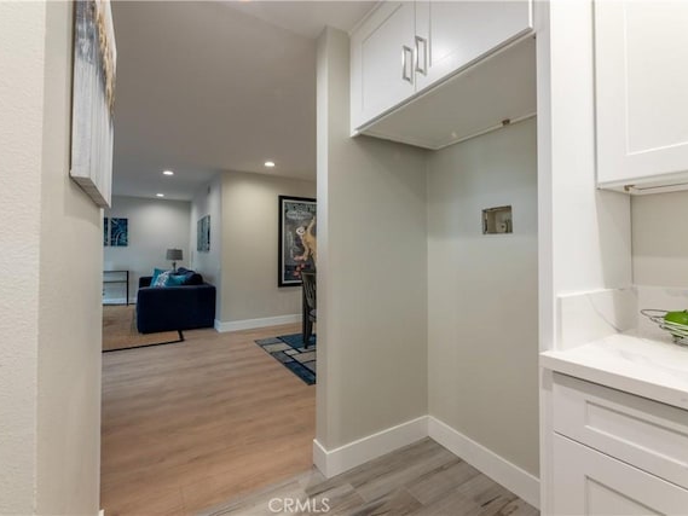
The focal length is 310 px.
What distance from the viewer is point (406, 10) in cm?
137

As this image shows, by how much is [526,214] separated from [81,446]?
6.25 ft

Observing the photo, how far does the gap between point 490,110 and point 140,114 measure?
9.35ft

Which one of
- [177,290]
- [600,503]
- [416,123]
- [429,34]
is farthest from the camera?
[177,290]

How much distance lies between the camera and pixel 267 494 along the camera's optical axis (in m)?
1.55

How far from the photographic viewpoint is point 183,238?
303 inches

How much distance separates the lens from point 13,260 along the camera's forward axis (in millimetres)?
411

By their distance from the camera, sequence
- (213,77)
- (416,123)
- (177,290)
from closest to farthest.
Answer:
1. (416,123)
2. (213,77)
3. (177,290)

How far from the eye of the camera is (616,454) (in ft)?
2.53

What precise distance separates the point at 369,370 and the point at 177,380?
2120 mm

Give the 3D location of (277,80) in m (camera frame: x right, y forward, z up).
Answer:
(-0.48, 2.23, 1.27)

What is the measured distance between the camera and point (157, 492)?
1.56 metres

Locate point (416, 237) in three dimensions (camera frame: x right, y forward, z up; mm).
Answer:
(454, 2001, 129)

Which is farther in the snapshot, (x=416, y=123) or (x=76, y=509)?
(x=416, y=123)

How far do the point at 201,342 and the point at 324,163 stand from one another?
11.2ft

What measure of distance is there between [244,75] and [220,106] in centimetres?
58

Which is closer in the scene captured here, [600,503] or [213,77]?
[600,503]

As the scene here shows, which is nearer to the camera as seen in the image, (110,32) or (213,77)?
(110,32)

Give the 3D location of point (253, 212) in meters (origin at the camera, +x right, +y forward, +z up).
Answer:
(-1.44, 4.92, 0.73)

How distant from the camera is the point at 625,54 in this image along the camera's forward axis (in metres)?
0.98

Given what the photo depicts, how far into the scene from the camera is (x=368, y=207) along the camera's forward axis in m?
1.80

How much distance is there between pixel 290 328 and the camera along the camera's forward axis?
490 centimetres

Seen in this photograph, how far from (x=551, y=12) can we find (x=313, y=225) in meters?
4.61
